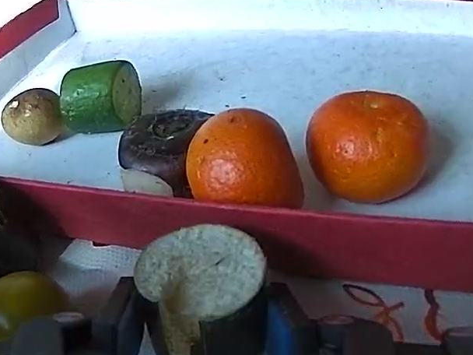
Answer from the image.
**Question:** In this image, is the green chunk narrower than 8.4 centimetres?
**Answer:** Yep.

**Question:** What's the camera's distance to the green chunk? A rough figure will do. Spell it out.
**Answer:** Twenty-five centimetres.

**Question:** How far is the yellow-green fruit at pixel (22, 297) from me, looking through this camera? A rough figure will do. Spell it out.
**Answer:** Fifteen centimetres.

